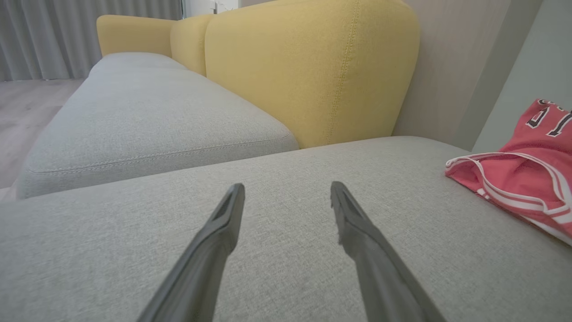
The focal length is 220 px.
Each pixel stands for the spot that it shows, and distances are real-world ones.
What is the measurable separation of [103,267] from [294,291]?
135 mm

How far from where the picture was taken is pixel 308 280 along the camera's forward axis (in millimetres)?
153

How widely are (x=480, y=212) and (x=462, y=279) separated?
5.11 inches

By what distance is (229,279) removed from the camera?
0.486ft

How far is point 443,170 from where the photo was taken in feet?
1.15

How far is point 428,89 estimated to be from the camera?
0.62 m

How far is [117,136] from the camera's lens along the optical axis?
1.322ft

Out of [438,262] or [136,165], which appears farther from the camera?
[136,165]

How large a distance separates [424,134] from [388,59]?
0.891 ft

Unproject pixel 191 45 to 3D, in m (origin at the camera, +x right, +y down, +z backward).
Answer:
(-0.628, -0.836, -1.428)

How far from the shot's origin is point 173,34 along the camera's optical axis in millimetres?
1954

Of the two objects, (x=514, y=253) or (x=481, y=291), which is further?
(x=514, y=253)

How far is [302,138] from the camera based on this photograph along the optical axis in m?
0.63

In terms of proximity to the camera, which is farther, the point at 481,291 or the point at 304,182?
the point at 304,182

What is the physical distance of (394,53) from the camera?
1.744 ft

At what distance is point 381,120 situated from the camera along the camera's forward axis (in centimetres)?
63.0

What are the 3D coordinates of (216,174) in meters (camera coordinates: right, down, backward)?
(-0.089, 0.004, -0.279)

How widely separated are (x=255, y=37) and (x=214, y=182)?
700 millimetres

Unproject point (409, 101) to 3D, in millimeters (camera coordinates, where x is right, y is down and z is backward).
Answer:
(383, -217, -674)

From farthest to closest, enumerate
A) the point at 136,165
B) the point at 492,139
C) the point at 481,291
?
the point at 492,139
the point at 136,165
the point at 481,291

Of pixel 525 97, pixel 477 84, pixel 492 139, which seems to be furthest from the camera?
pixel 492 139

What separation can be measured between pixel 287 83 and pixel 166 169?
1.369ft

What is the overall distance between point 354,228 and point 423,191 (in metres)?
0.25
